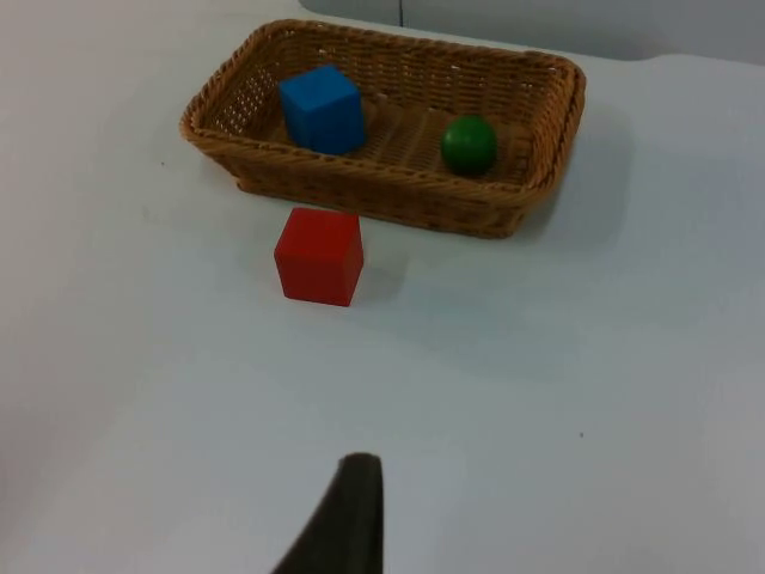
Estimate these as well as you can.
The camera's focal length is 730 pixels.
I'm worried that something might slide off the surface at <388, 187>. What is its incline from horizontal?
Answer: 64 degrees
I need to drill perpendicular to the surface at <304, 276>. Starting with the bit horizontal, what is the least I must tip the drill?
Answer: 2 degrees
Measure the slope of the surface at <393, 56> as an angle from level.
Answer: 72 degrees
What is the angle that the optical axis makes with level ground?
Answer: 48 degrees
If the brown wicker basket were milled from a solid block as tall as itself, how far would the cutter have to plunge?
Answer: 5.2 centimeters
